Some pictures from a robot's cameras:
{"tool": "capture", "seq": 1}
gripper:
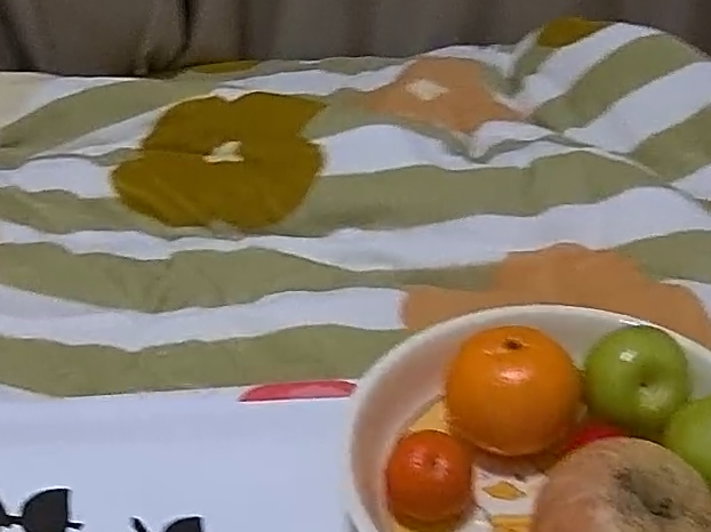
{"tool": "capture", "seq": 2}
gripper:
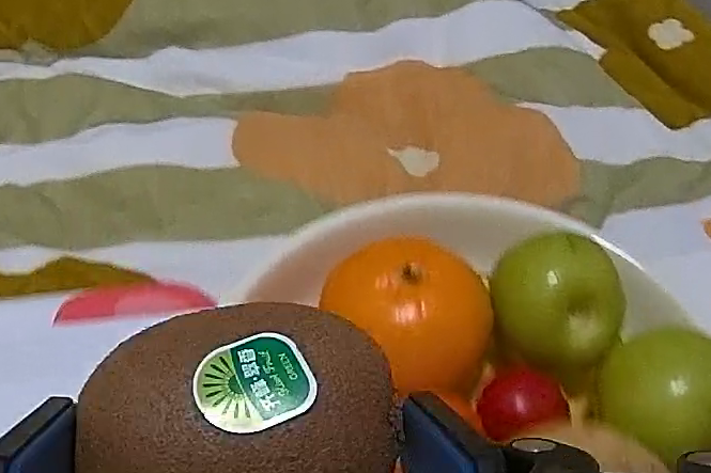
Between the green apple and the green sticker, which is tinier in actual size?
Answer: the green sticker
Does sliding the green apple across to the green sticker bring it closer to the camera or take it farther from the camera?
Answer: closer
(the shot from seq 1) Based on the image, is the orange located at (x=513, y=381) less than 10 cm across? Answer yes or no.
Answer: yes
